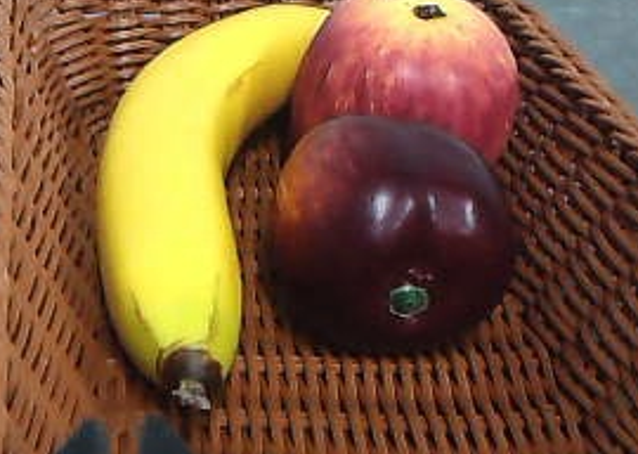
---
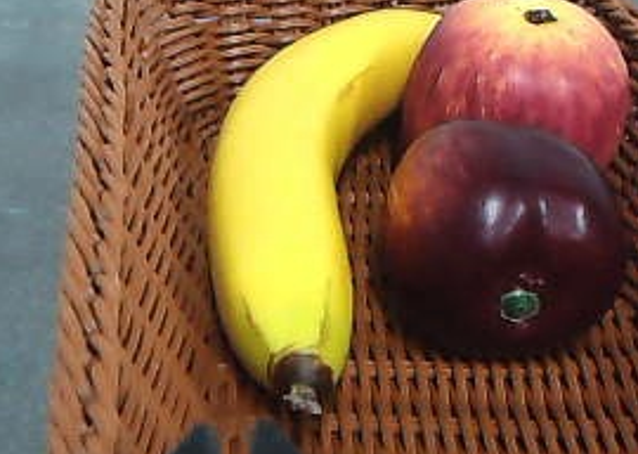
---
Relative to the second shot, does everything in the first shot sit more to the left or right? left
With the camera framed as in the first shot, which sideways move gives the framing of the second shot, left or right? left
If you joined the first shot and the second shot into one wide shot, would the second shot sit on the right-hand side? no
